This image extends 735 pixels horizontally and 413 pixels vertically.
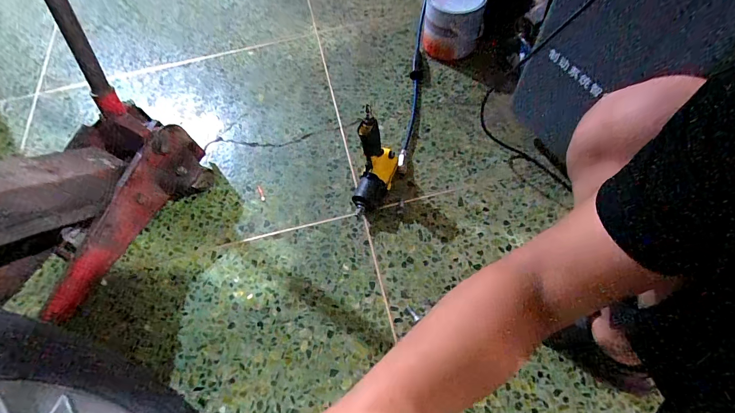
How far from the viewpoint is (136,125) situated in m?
0.709

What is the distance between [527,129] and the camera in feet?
2.832

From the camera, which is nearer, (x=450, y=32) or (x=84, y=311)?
(x=84, y=311)

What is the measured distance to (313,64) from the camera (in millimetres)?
1012

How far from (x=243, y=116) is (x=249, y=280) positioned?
461 millimetres

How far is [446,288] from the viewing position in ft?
2.340

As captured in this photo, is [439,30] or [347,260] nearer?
[347,260]

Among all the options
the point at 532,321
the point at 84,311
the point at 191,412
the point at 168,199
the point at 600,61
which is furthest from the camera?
the point at 168,199

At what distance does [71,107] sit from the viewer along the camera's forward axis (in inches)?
38.58

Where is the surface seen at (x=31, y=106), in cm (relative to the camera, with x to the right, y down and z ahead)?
(-97.3, -29.0, 99.9)

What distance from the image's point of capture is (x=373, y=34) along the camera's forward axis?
3.396 ft

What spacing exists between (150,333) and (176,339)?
55 mm

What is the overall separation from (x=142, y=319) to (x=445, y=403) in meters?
0.681

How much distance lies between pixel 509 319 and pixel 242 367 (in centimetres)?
54.6

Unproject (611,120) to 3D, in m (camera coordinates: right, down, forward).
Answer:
(0.257, -0.091, 0.364)

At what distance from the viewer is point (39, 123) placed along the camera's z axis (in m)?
0.963

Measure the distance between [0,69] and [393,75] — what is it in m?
1.203

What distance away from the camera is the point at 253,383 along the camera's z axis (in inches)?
25.67

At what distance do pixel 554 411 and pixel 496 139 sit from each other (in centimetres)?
59.9

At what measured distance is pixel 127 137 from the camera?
0.728m

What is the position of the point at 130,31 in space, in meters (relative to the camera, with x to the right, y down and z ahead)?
(-0.755, -0.558, 1.101)

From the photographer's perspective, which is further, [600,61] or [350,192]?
[350,192]

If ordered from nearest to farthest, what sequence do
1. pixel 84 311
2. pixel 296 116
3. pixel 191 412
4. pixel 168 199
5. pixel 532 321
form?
1. pixel 532 321
2. pixel 191 412
3. pixel 84 311
4. pixel 168 199
5. pixel 296 116
